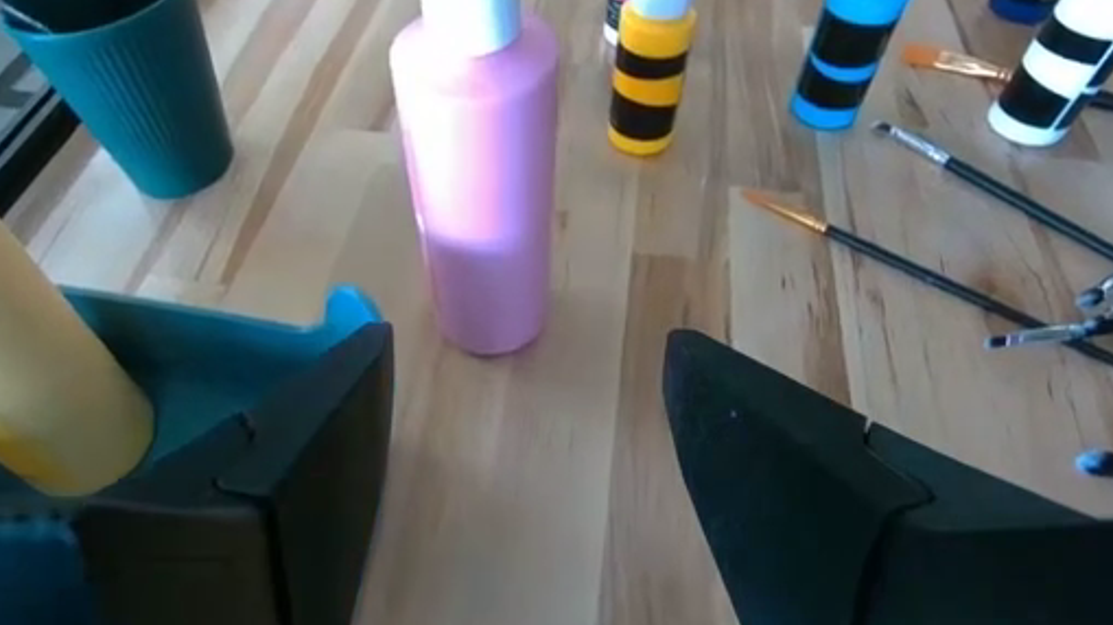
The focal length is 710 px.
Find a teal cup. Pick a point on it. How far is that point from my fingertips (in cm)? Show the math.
Where the fingertips would meet: pixel (538, 372), depth ≈ 11.0 cm
Teal cup: pixel (121, 55), depth ≈ 29.1 cm
Forward = object depth − fingertip depth = 29.1 − 11.0 = 18.1 cm
Right of the fingertips ≈ -15.5 cm
Down from the fingertips ≈ -9.9 cm
Total distance = √(forward² + right² + down²) = √(18.1² + (-15.5)² + (-9.9)²) = 25.8 cm
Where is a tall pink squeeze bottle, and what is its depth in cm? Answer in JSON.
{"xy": [475, 55], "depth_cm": 19.2}
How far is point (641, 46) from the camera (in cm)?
31.6
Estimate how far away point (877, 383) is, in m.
0.28
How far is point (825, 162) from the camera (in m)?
0.35
